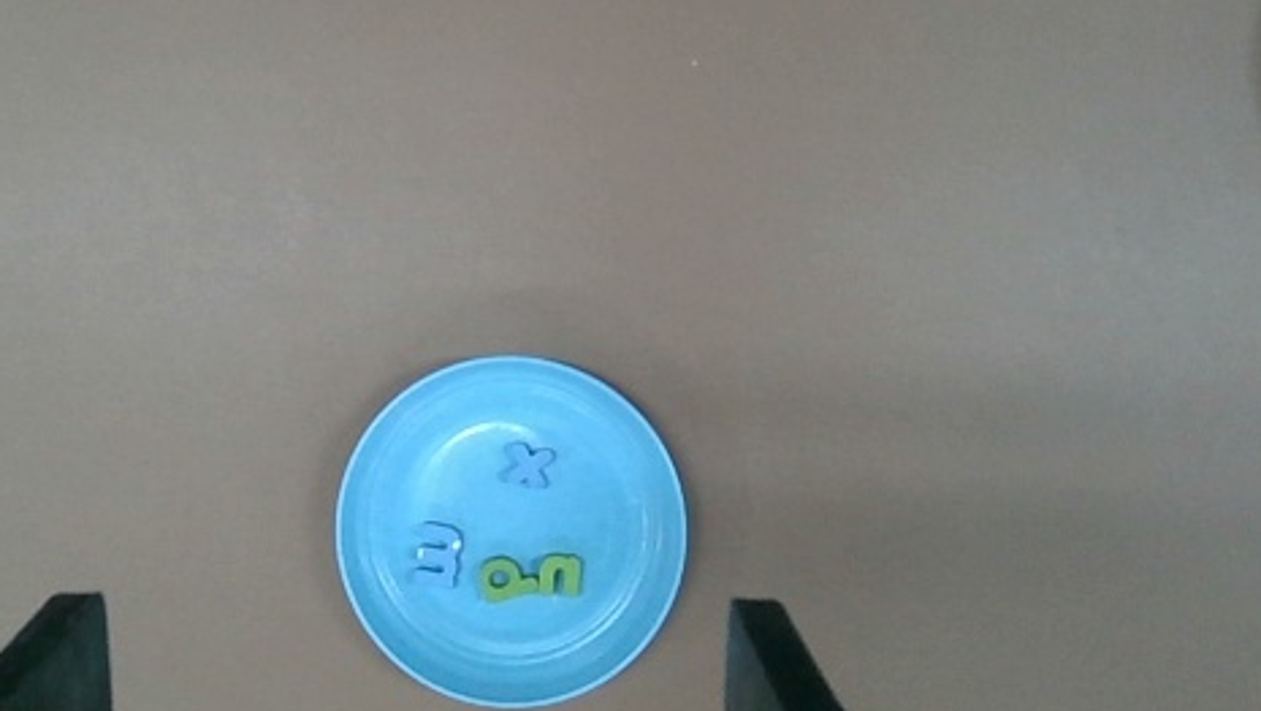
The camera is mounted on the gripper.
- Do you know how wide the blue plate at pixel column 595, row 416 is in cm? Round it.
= 20
